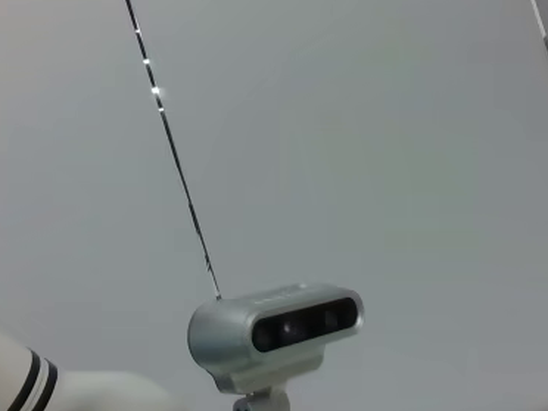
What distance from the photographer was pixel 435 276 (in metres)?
0.887

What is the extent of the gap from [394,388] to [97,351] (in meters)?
0.285

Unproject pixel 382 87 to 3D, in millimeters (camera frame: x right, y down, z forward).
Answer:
(109, -119, 890)

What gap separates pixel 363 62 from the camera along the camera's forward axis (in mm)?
888

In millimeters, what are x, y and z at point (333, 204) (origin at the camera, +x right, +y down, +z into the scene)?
(59, -1, 875)

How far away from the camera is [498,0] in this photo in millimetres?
912

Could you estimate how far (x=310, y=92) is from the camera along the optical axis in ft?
2.880

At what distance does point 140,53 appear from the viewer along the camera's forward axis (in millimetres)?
855

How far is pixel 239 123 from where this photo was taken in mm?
864

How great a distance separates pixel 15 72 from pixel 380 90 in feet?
1.149

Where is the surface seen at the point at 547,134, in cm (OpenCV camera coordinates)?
(28.1, -7.3, 91.2)

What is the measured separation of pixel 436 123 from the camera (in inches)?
35.28

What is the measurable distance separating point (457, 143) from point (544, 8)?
0.164m

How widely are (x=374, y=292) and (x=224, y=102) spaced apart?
9.35 inches

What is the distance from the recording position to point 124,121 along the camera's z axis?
0.845 m

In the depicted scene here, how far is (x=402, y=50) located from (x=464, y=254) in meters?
0.214

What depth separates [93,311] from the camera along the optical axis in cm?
82.6

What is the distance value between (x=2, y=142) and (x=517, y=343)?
0.535 meters
